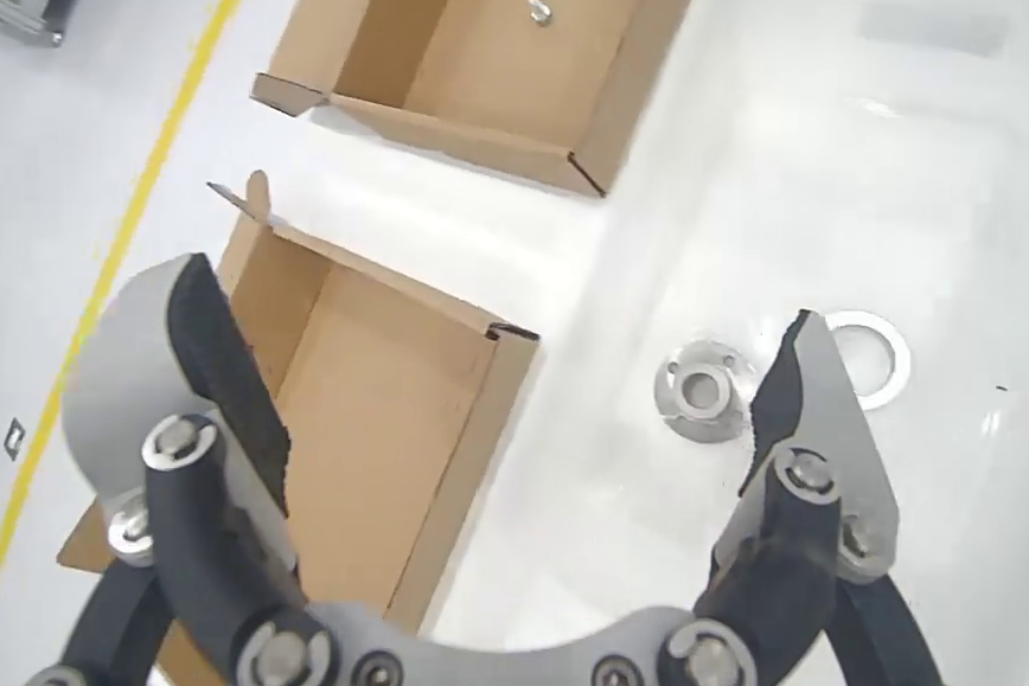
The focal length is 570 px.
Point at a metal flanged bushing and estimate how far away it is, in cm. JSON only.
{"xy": [697, 389], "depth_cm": 30.4}
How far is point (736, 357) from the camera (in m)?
0.31
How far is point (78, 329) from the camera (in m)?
1.96
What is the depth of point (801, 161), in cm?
31.9
